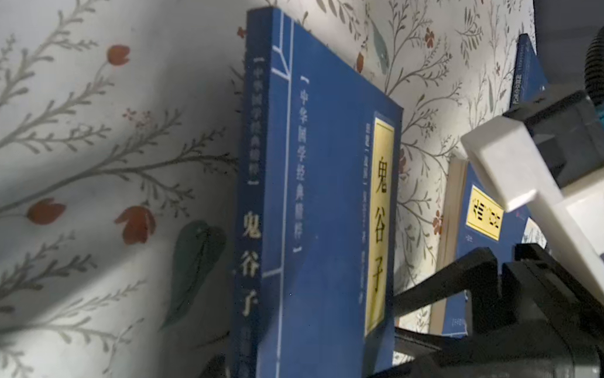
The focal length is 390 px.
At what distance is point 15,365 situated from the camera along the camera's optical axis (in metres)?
0.103

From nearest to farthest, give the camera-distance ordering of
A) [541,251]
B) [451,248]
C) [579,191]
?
[579,191] < [541,251] < [451,248]

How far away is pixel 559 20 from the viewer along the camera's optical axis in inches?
19.76

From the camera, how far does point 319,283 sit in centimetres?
12.7

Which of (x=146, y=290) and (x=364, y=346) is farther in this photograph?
(x=364, y=346)

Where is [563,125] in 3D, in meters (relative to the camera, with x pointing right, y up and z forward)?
(0.100, 0.023, 0.145)

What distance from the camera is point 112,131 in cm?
11.4

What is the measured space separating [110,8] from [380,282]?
0.478 ft

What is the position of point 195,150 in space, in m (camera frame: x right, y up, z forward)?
(-0.036, 0.013, 0.135)

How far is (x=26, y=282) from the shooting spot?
0.103m

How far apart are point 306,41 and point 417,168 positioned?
0.171 m

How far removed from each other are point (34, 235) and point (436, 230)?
253mm

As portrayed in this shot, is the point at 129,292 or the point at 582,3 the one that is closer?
the point at 129,292

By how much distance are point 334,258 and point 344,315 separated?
0.023 m

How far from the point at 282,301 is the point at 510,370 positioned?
0.091m

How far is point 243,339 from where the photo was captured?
0.100m

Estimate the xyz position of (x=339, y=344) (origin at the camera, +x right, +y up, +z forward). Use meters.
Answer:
(0.013, -0.051, 0.143)

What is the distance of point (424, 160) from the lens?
27.1cm

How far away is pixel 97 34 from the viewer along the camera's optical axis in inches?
4.29

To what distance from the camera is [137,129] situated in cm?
12.0

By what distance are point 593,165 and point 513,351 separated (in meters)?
0.073

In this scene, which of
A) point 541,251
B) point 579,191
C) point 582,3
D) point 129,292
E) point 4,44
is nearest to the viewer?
point 4,44

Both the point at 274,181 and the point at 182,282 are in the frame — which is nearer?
the point at 274,181
